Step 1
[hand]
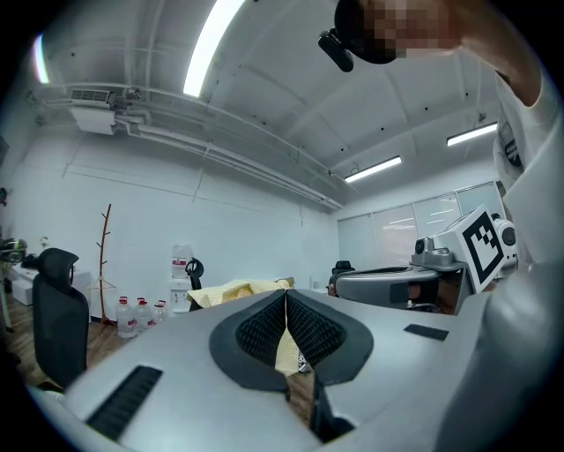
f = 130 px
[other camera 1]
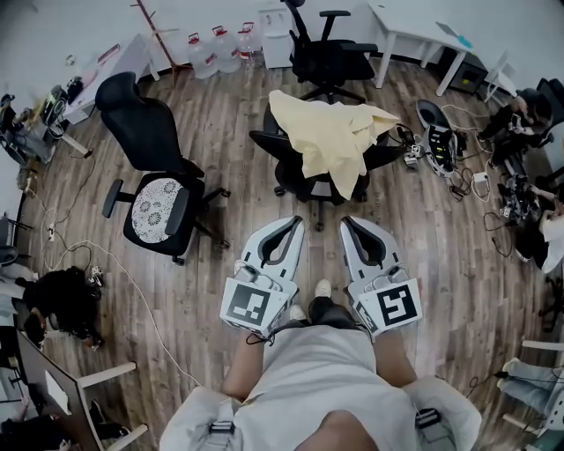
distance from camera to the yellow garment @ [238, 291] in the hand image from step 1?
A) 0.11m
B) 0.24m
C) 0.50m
B
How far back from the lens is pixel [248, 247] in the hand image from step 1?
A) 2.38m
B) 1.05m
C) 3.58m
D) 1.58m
A
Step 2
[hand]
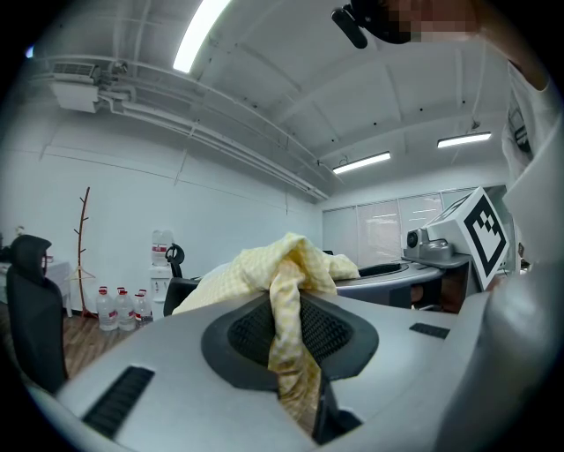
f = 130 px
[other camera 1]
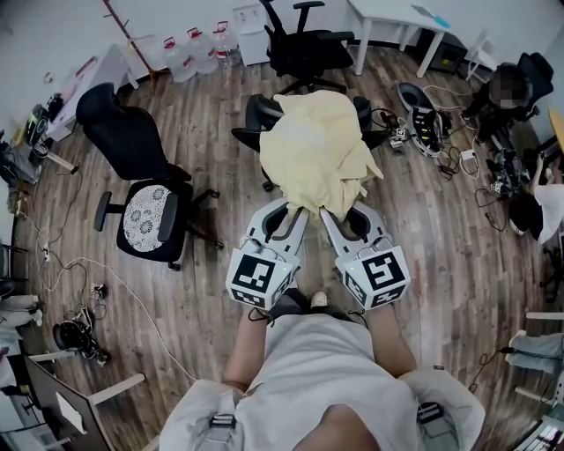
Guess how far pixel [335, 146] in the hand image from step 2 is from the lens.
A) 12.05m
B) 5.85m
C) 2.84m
C
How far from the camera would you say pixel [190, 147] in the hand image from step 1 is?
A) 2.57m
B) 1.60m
B
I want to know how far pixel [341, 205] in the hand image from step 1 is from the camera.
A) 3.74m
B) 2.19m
A
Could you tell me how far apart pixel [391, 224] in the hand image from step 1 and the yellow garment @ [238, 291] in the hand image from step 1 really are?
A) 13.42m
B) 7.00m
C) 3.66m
C
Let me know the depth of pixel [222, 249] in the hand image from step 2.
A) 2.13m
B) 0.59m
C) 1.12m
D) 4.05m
A
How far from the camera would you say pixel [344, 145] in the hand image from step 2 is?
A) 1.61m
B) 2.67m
B
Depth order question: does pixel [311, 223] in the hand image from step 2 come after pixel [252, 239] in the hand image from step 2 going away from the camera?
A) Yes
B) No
A
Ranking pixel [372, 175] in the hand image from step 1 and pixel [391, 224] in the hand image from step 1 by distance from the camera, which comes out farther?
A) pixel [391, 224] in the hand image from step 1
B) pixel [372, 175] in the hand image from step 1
B
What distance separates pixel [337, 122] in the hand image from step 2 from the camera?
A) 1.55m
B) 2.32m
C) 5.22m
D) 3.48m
B
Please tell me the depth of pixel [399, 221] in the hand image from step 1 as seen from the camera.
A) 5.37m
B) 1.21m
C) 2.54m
C
